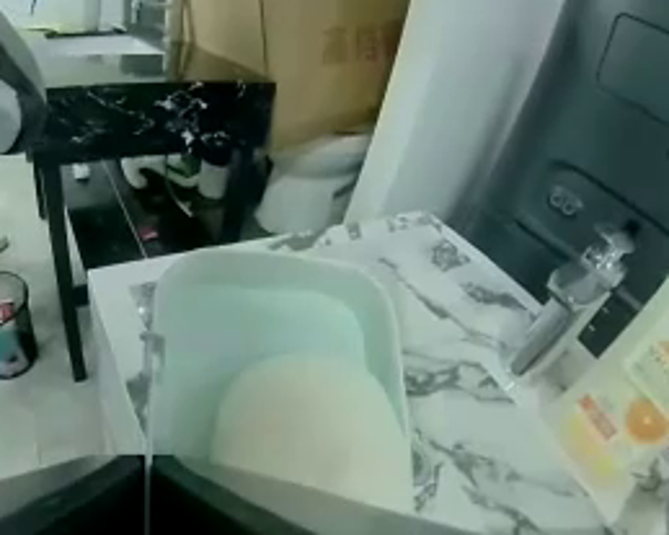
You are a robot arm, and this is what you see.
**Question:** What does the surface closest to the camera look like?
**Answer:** It is a white countertop with grey marble-like veins.

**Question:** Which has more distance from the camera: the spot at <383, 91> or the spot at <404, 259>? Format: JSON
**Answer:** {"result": "spot at <383, 91>"}

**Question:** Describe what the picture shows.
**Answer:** A pale green tub with a pale, rounded thing inside sits on a white marbled counter near a metal faucet, with a black marbled table and a cardboard box in the background.

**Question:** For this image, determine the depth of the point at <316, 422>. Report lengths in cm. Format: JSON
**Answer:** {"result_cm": 12.0}

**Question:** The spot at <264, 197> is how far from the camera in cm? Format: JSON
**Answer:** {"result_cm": 135.3}

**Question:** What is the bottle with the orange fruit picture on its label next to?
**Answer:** The metal faucet

